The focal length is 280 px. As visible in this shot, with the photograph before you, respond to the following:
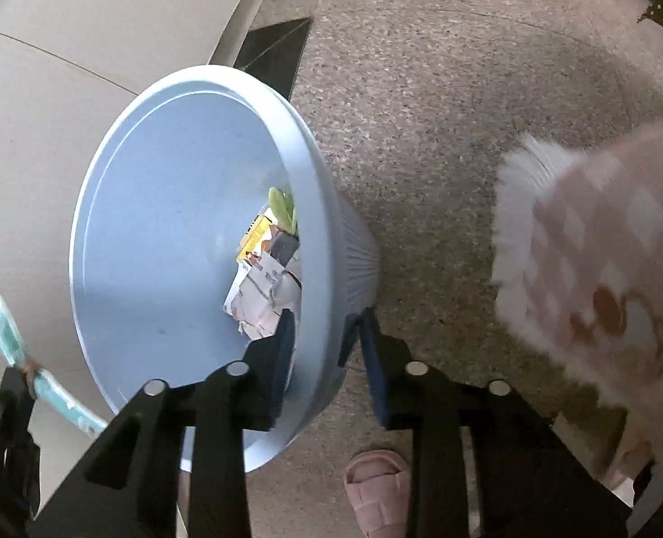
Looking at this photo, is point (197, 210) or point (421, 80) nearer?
point (197, 210)

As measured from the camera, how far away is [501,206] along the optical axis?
28.2 centimetres

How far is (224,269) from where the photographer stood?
32.2 centimetres

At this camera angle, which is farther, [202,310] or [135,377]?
[202,310]

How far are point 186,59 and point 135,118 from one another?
28.4cm

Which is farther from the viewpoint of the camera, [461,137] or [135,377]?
[461,137]

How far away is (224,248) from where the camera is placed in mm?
311

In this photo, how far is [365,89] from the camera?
1.097 feet

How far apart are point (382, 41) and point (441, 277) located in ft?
1.200

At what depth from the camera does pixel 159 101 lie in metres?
0.131

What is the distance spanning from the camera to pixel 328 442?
1.186 ft

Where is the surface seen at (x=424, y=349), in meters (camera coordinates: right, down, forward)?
(0.113, 0.099, 0.319)

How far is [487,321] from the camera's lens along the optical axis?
29.4 cm

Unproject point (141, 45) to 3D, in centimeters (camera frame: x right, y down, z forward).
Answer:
(-25.6, -29.2, 21.2)

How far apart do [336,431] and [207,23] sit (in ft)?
2.235

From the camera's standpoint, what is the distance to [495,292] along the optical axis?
29.0 centimetres

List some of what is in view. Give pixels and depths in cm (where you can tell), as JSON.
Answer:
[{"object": "teal packet", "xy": [6, 329]}, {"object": "pink slipper", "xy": [378, 479], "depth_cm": 32.4}, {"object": "pink fluffy rug", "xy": [596, 262]}, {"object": "bin", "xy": [166, 239], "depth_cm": 24.3}]

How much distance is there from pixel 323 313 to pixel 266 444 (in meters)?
0.067
